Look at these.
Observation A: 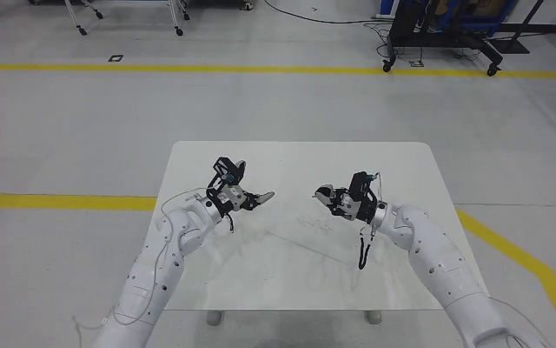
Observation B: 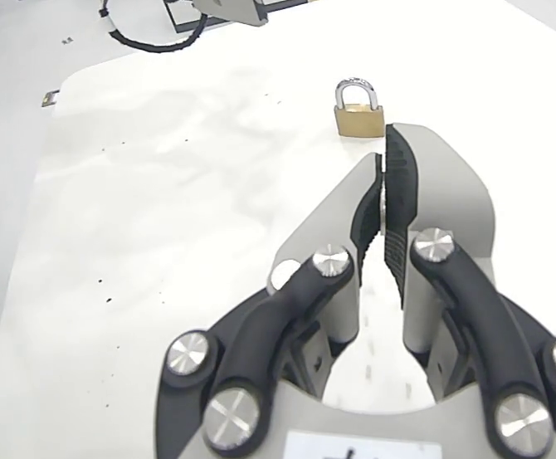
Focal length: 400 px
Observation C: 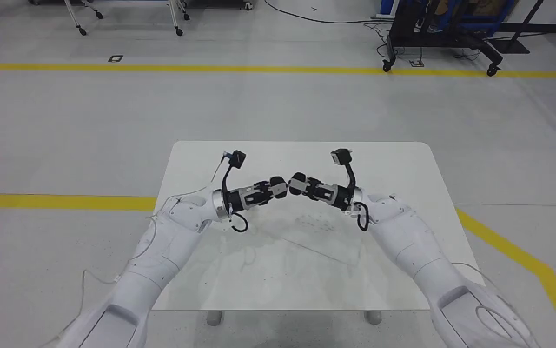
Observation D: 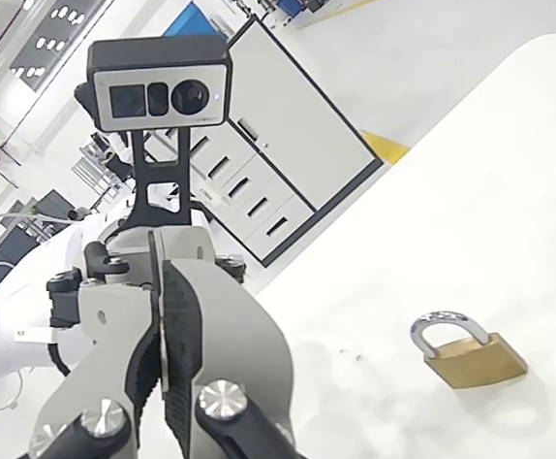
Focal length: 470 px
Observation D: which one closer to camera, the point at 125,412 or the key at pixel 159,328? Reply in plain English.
Of the two, the point at 125,412 and the key at pixel 159,328, the one nearest the camera is the point at 125,412.

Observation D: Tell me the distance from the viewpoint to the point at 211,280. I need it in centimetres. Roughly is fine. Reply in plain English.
By my estimate, the point at 211,280 is 11cm from the camera.

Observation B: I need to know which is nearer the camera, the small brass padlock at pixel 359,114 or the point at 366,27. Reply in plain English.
Between the small brass padlock at pixel 359,114 and the point at 366,27, the one that comes first in depth is the small brass padlock at pixel 359,114.

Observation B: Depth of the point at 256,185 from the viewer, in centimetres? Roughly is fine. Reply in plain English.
The point at 256,185 sits 36cm from the camera.

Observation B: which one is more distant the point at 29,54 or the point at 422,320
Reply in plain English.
Of the point at 29,54 and the point at 422,320, the one sitting further away is the point at 29,54.

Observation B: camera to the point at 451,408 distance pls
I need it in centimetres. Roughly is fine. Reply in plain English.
Along the camera's viewing axis, the point at 451,408 is 6cm out.

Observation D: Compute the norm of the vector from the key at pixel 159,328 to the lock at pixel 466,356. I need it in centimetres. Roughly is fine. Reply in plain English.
The vector from the key at pixel 159,328 to the lock at pixel 466,356 has a length of 24cm.

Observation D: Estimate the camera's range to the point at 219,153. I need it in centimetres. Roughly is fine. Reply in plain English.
The camera's distance to the point at 219,153 comes out to 198cm.

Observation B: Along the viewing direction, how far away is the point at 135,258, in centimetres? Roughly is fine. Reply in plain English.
The photo places the point at 135,258 at a depth of 35cm.

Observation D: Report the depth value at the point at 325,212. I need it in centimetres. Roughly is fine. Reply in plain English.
Measured from the camera, the point at 325,212 is 221cm away.

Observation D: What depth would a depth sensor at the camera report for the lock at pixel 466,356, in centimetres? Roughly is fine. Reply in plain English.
The depth of the lock at pixel 466,356 is 30cm.

